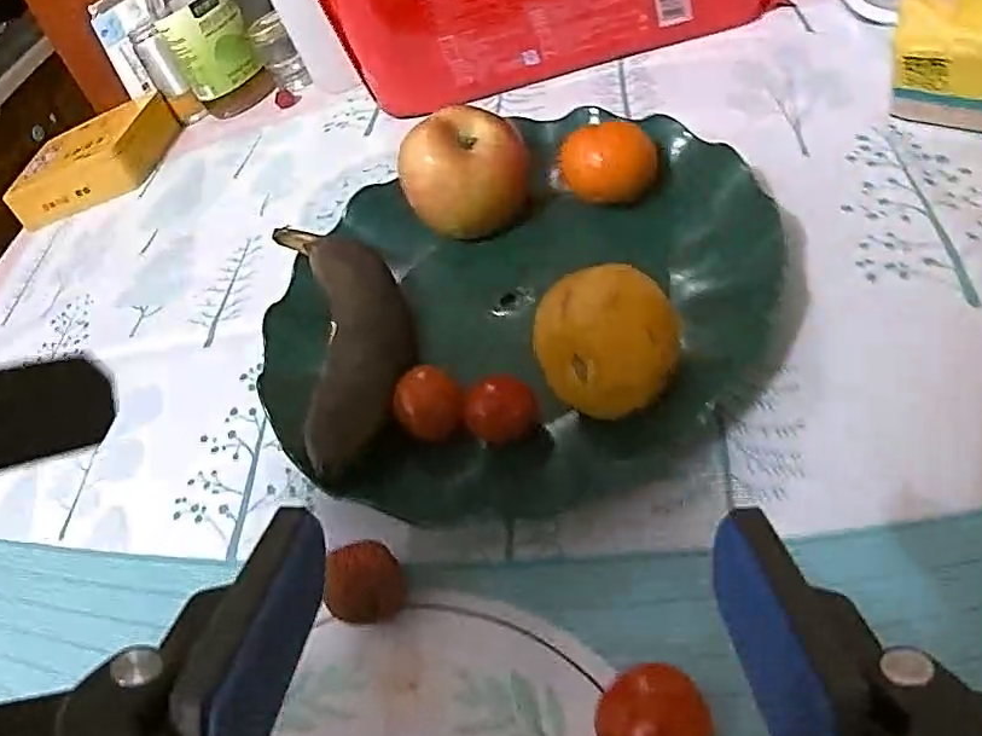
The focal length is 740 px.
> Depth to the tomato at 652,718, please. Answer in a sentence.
Relative to the camera, the tomato at 652,718 sits at a depth of 18.1 centimetres.
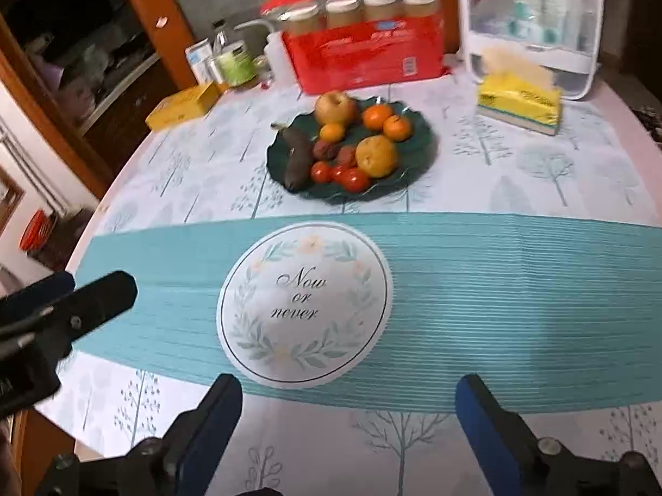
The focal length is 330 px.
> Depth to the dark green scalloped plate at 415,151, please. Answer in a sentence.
Relative to the camera, the dark green scalloped plate at 415,151 sits at a depth of 41.5 centimetres.
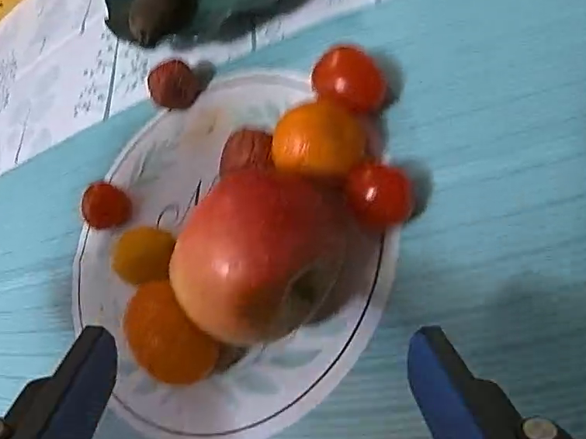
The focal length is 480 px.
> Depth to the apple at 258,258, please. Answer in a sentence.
Relative to the camera, the apple at 258,258 sits at a depth of 15.0 centimetres.
